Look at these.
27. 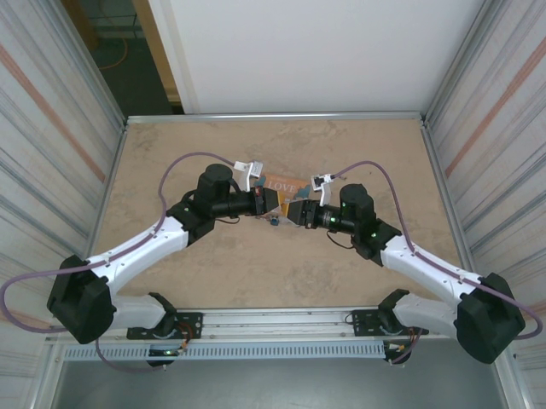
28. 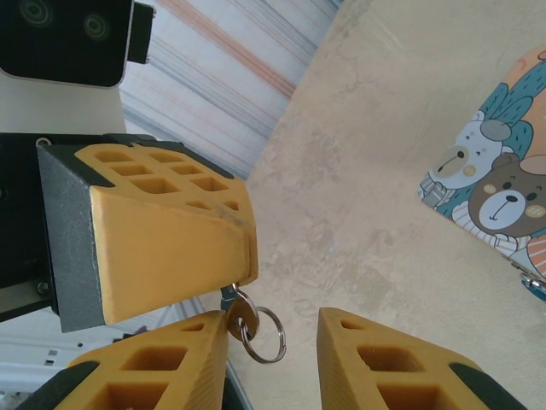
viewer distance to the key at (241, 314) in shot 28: 9.0 centimeters.
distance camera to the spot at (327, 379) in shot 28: 8.0 centimeters.
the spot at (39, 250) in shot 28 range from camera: 11.6 centimeters.
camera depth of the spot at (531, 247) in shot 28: 17.5 centimeters.
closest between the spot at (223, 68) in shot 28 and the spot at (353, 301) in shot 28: The spot at (353, 301) in shot 28.
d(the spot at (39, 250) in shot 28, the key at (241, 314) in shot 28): 8.0 centimeters.
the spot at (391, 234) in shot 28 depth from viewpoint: 34.6 centimeters.
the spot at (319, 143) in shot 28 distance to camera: 53.3 centimeters.
